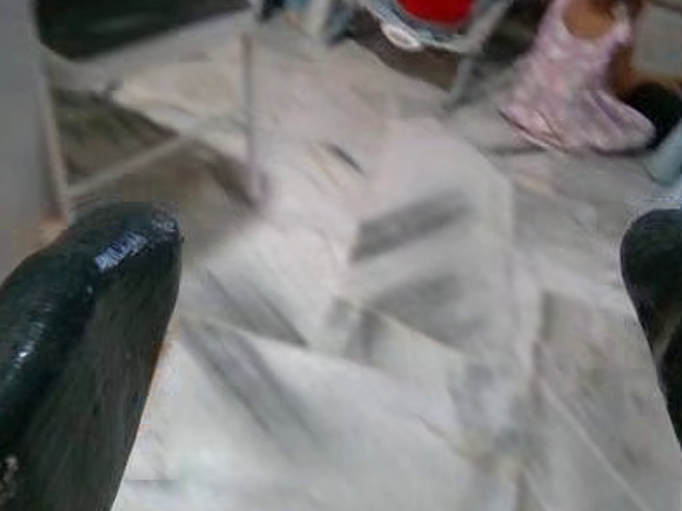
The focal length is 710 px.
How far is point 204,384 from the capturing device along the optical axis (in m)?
1.051

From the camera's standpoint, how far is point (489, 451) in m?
1.092

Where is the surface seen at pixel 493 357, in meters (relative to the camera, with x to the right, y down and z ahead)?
(0.262, 0.173, 1.230)

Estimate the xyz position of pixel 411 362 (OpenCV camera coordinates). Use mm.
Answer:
(116, 174, 1179)

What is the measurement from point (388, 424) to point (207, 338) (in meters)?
0.307

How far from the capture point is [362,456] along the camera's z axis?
1.034 metres

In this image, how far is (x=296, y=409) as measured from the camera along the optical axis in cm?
106.1

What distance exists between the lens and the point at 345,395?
1.099 meters

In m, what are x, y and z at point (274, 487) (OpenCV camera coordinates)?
(-0.090, 0.308, 0.970)

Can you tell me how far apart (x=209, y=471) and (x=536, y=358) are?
602 mm

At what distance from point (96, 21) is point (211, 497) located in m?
0.651

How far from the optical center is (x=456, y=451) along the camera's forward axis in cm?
107.8

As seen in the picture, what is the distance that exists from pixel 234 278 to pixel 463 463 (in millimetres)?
474

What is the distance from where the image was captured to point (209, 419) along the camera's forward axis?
3.331 ft

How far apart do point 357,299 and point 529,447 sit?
0.367 metres

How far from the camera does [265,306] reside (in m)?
1.185

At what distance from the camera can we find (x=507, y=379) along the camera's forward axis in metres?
1.203
